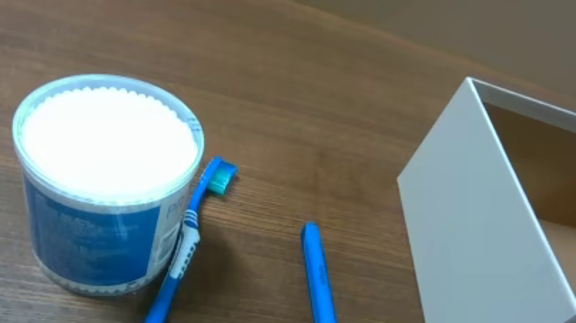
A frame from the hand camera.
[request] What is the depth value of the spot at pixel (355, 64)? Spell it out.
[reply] Fifty-one centimetres.
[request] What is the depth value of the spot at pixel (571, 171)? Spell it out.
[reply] Thirty-seven centimetres.
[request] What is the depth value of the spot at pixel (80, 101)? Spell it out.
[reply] Twenty-one centimetres.
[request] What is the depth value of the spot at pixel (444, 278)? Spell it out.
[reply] Twenty-eight centimetres.
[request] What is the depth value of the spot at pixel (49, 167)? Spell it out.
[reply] Eighteen centimetres.
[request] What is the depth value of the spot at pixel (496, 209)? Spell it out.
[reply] Twenty-five centimetres.
